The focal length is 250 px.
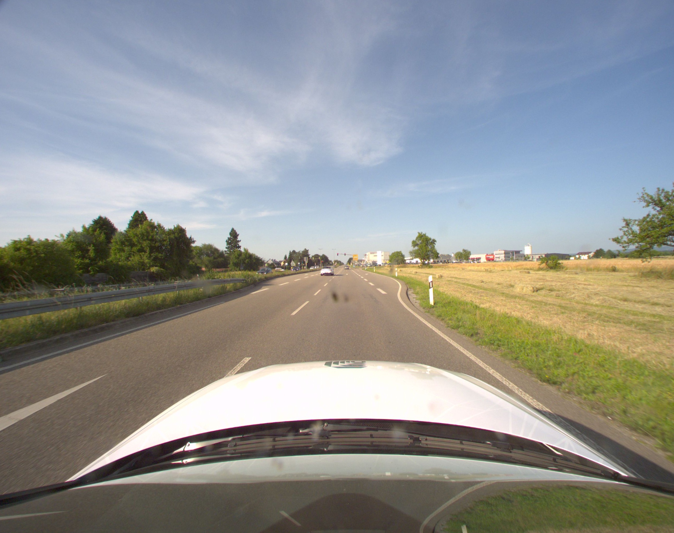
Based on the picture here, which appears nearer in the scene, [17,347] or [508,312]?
[17,347]

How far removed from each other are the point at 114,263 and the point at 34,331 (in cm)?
3191

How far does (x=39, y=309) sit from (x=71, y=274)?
89.9ft

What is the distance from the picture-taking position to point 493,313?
7.98 m

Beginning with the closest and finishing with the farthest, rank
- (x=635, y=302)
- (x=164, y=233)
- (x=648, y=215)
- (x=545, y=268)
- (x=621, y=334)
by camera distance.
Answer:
(x=621, y=334)
(x=635, y=302)
(x=648, y=215)
(x=545, y=268)
(x=164, y=233)

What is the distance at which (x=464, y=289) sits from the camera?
1630cm

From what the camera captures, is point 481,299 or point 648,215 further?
point 648,215

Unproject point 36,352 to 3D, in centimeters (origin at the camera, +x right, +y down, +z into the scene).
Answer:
(-545, 154, 450)

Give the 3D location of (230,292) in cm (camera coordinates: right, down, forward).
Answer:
(-582, 143, 1321)

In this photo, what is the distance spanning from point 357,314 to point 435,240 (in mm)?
61231

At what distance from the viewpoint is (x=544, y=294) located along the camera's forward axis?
41.6 feet

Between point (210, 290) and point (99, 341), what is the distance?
26.6ft

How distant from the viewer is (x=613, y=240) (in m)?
17.7

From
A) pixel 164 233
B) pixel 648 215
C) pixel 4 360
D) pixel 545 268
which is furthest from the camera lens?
pixel 164 233

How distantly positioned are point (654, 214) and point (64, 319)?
28.5 m

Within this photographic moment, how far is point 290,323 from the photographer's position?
6.67 m

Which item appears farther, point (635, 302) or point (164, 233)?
point (164, 233)

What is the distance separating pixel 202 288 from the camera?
12326mm

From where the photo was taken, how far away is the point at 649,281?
52.2 feet

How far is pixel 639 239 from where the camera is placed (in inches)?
646

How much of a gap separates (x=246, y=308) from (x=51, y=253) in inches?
1009

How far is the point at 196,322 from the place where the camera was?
6912 mm

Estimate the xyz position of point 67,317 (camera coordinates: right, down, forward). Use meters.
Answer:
(-6.06, 1.15, 5.58)
